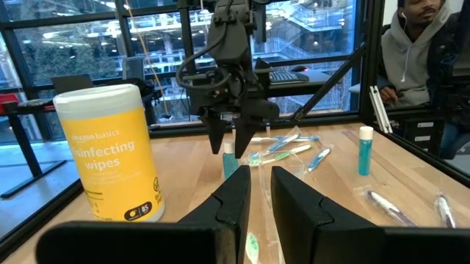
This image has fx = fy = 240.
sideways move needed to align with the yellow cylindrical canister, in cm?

17.8 cm to the left

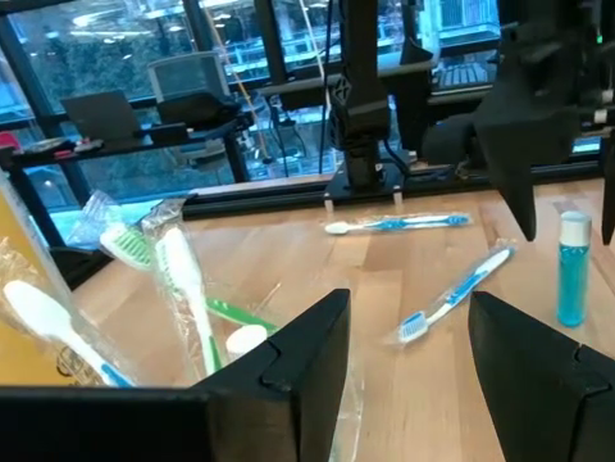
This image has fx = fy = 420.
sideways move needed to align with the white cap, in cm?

14.0 cm to the right

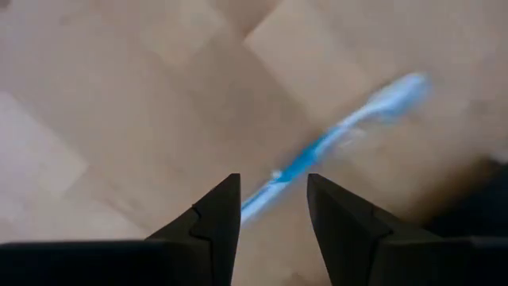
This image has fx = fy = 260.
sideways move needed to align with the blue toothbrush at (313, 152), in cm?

3.0 cm to the right

